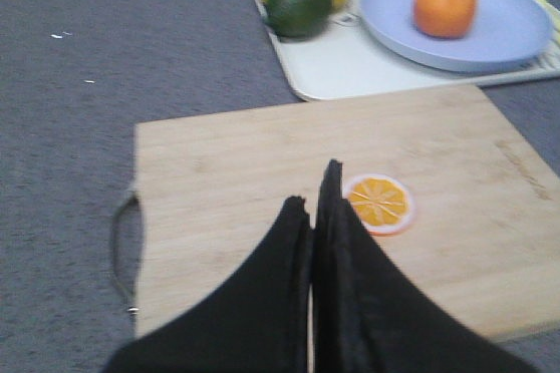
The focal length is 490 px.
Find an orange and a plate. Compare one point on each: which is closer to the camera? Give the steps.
Orange: pixel (445, 7), depth ≈ 54.9 cm
Plate: pixel (512, 30), depth ≈ 61.8 cm
Depths: 54.9 < 61.8
Closer: orange
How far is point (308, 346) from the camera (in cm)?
9.2
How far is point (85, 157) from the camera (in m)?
0.412
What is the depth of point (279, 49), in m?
0.540
